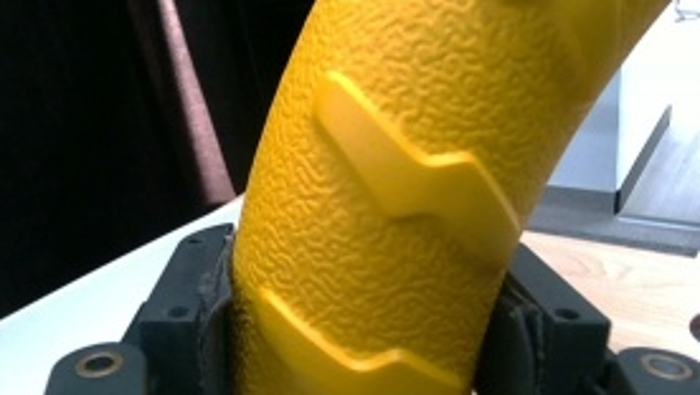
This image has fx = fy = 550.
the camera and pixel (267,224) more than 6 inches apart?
Nope.

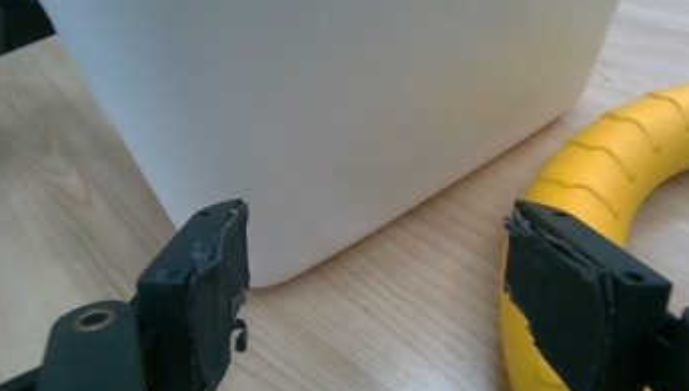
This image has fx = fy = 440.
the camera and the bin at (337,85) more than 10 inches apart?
Nope.

